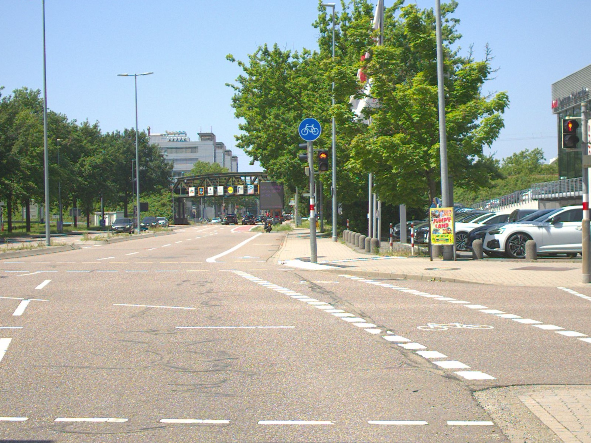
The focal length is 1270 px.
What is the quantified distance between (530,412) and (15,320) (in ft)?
28.6

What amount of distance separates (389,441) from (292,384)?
2621 mm

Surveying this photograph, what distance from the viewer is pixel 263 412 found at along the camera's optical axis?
907cm

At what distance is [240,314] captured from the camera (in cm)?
1683

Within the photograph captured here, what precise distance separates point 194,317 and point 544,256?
1420 cm

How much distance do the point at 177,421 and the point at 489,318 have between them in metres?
8.09

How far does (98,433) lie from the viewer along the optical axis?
8.23 metres

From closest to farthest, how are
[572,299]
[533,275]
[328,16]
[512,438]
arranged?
[512,438]
[572,299]
[533,275]
[328,16]

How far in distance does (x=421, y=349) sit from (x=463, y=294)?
7906 millimetres

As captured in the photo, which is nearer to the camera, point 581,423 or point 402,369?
point 581,423

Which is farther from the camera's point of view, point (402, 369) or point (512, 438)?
point (402, 369)

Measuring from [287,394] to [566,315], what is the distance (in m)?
7.42

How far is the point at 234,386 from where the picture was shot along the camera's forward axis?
1029 centimetres

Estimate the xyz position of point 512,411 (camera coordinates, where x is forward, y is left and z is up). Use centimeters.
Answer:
(909, -156, -136)

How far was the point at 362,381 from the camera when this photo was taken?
1054 cm

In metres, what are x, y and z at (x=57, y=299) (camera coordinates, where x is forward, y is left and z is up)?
(20.06, 3.77, -1.22)

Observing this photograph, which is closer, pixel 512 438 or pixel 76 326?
pixel 512 438

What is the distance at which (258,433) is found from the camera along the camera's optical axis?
8.20 meters

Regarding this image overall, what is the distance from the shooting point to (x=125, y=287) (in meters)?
22.9

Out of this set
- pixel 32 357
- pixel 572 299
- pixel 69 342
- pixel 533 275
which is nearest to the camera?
pixel 32 357

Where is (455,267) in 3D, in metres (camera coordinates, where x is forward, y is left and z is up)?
(27.28, -3.46, -0.97)

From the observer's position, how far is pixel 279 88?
68.0 meters

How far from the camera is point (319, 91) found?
208 ft
